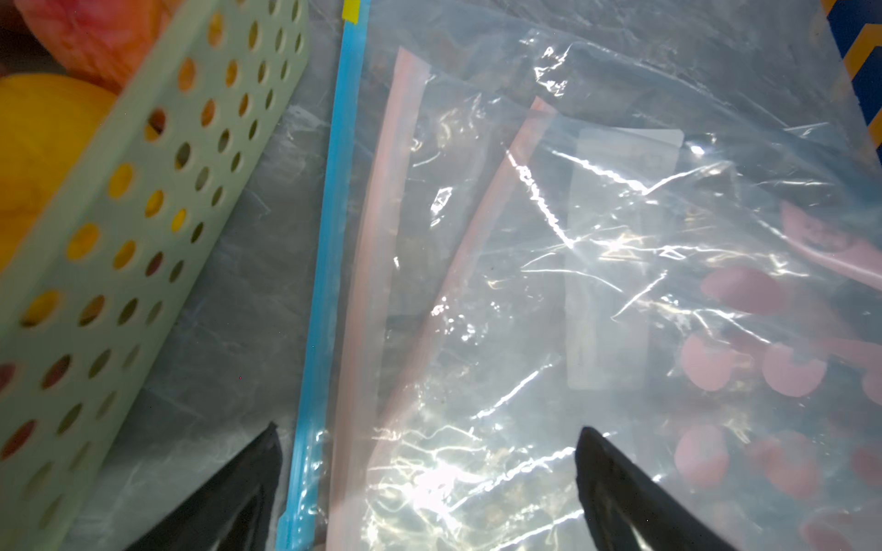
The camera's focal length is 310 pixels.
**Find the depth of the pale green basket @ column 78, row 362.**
7.8 centimeters

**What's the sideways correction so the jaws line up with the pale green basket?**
9.0 centimeters left

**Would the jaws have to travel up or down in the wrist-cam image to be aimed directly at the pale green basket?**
up

